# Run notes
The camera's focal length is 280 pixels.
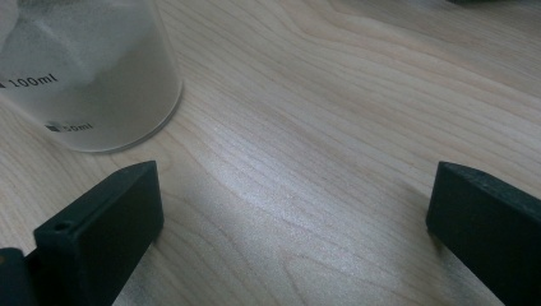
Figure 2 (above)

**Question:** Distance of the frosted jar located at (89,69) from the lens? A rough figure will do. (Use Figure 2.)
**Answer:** 3 inches

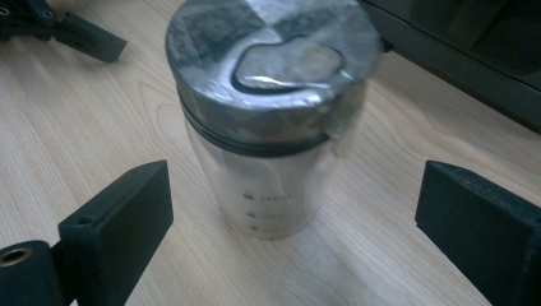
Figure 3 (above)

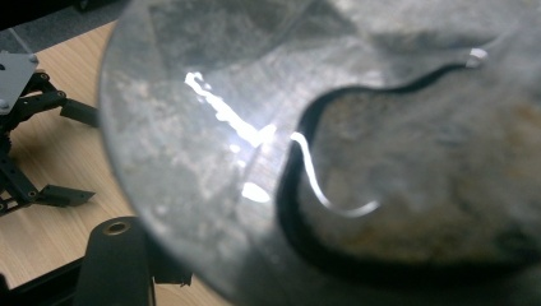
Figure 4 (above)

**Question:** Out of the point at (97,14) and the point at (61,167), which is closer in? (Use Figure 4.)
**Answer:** The point at (61,167)

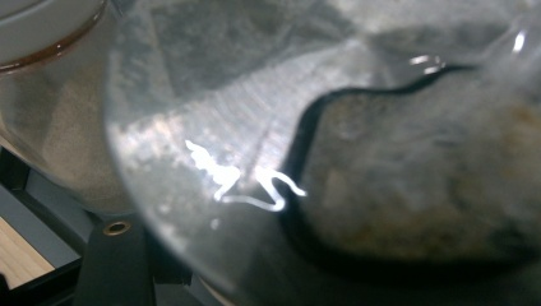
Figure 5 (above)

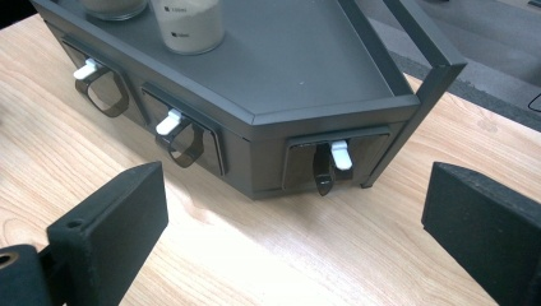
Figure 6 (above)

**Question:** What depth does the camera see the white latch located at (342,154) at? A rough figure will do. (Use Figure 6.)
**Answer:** 8 inches

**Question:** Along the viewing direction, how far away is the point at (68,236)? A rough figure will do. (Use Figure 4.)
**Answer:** 10 inches

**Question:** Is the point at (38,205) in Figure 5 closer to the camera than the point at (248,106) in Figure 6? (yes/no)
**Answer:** Yes

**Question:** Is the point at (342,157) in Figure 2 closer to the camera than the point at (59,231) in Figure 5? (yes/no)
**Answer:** Yes

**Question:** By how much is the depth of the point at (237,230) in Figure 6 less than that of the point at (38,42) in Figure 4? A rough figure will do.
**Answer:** 31 inches

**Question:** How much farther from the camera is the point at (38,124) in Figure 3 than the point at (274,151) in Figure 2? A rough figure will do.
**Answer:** 4 inches

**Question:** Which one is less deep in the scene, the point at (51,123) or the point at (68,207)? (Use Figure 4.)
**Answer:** The point at (68,207)

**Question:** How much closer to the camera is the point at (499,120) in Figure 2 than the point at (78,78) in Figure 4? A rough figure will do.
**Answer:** 10 inches

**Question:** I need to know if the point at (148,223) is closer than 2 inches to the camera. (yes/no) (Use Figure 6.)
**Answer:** No

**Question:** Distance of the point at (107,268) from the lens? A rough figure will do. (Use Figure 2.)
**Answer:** 2 inches

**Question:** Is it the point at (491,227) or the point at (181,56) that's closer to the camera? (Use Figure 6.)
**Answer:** The point at (491,227)

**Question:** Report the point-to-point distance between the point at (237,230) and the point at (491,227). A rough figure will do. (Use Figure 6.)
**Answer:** 9 inches

